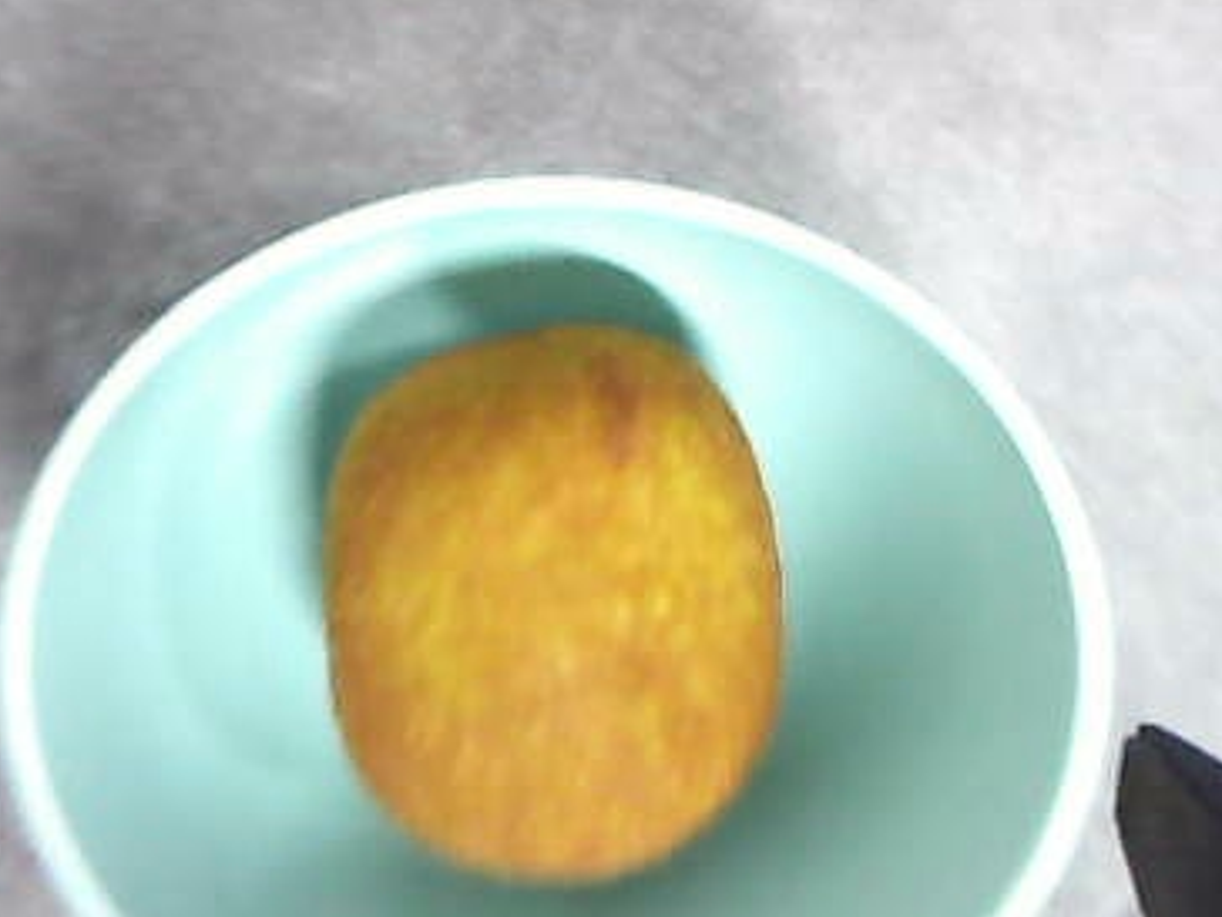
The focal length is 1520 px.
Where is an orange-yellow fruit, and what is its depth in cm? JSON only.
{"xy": [555, 599], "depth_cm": 17.6}
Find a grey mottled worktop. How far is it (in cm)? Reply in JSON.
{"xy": [975, 8], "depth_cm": 19.8}
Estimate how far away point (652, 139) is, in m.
0.20
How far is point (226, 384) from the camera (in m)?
0.20
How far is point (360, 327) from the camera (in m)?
0.21
